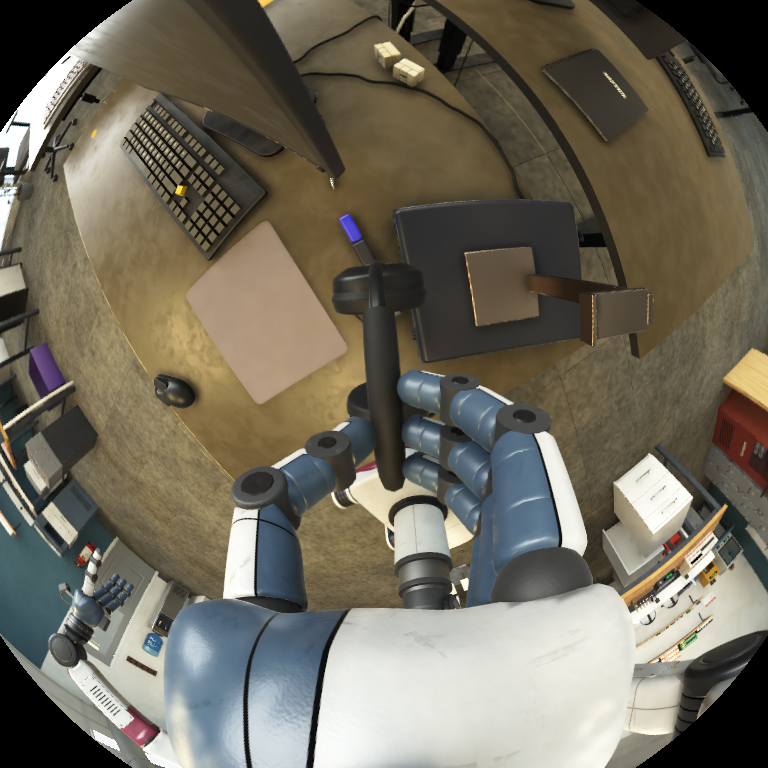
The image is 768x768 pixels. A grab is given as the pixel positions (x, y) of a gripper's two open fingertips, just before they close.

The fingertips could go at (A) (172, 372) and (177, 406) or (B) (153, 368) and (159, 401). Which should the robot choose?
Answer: A

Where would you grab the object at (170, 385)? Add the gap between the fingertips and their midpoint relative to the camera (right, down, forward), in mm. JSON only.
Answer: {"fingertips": [[181, 371], [184, 410]], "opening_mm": 90, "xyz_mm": [-404, 15, 454]}

